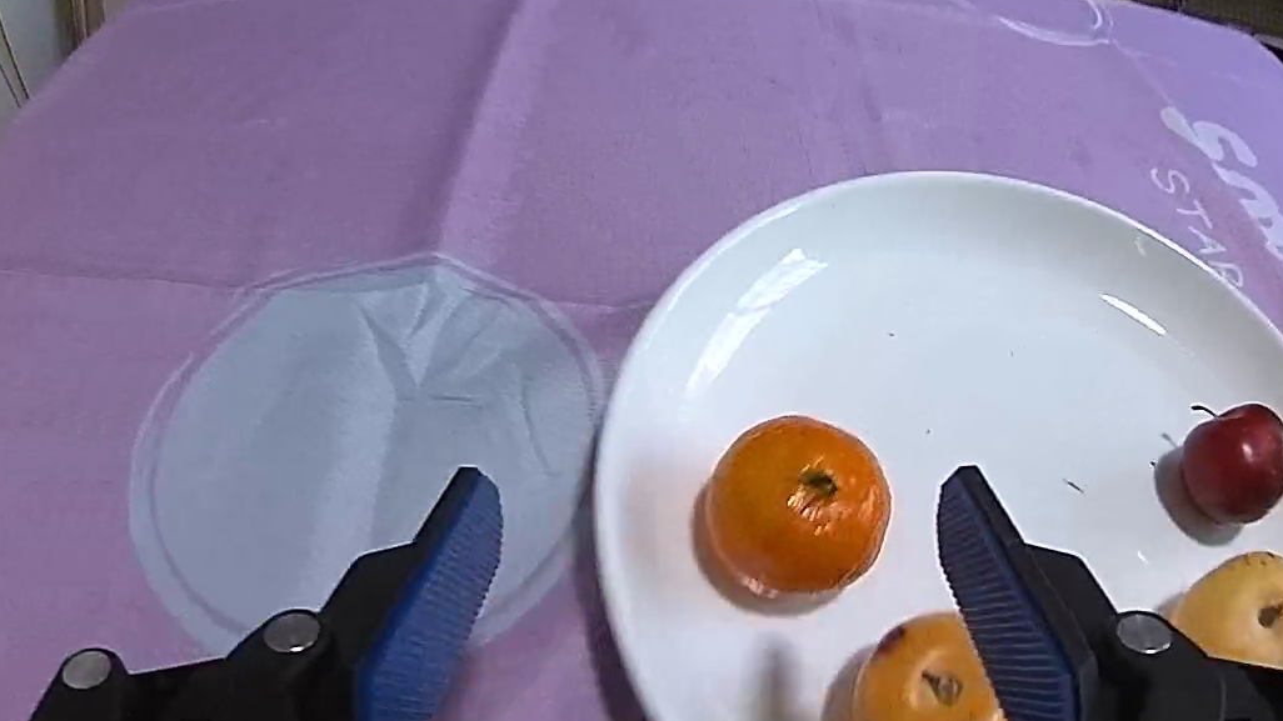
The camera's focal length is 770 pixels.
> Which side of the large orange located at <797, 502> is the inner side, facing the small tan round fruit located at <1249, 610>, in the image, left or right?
right
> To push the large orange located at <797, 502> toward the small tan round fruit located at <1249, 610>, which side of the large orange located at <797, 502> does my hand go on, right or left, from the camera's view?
left
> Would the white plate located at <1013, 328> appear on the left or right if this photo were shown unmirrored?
right
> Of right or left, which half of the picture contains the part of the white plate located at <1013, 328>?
right
